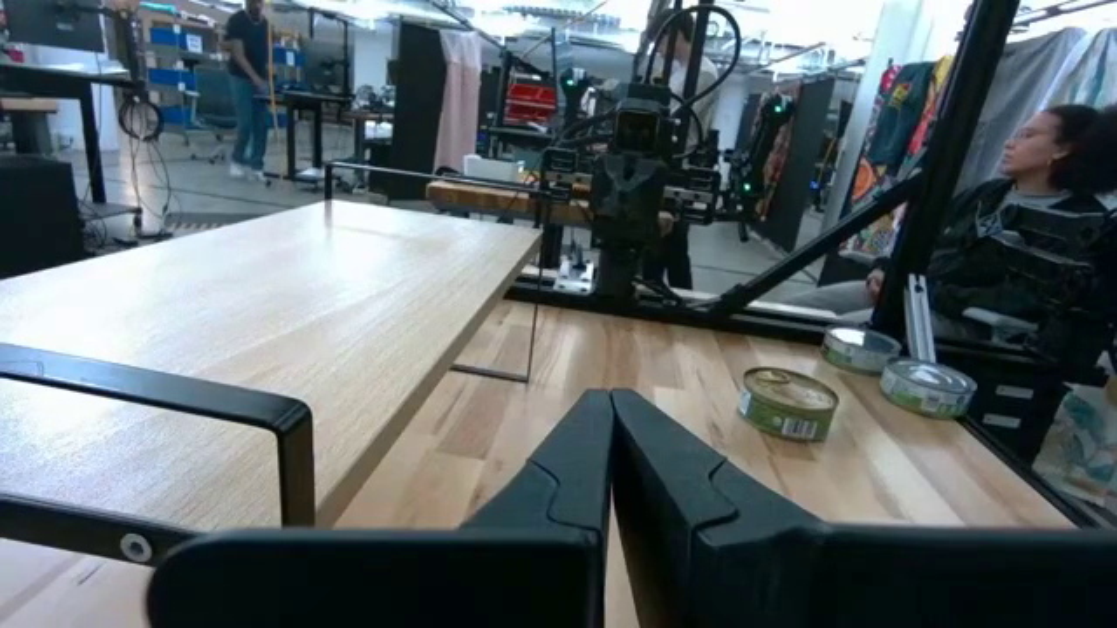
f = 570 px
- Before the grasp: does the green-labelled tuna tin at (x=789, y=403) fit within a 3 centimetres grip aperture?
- Nope.
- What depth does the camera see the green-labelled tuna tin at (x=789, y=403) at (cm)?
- 49.4 centimetres.
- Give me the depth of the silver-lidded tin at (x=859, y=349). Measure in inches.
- 26.5 inches.
